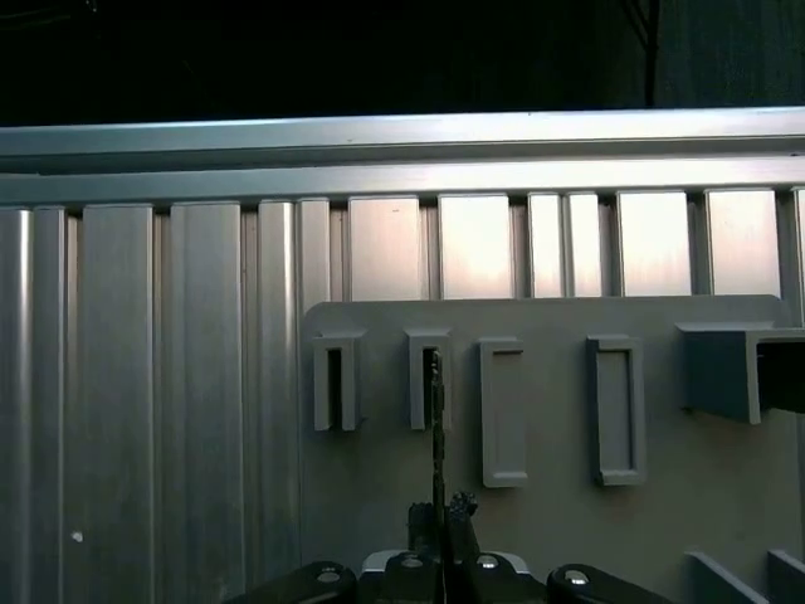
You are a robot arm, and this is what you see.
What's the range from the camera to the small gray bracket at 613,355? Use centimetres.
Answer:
20.1 centimetres
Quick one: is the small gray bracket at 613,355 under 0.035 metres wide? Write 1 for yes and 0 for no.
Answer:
1
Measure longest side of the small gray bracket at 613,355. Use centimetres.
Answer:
5.9 centimetres
